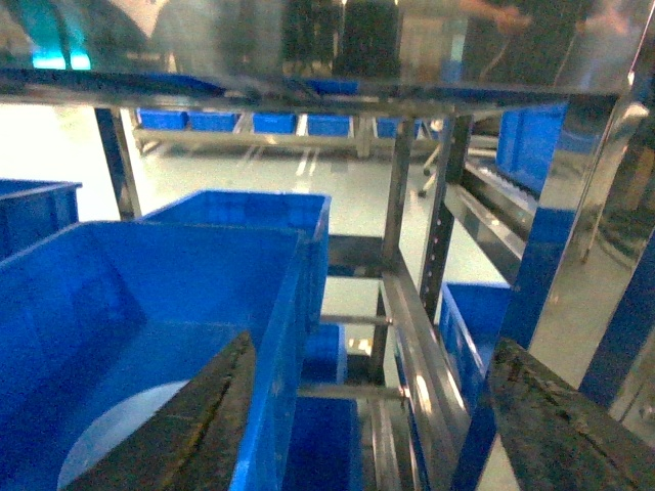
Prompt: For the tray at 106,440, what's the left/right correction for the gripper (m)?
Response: Left 0.250 meters.

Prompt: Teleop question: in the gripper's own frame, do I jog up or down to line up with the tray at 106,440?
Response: Down.

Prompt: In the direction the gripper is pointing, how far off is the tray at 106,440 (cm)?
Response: 19.1 centimeters.

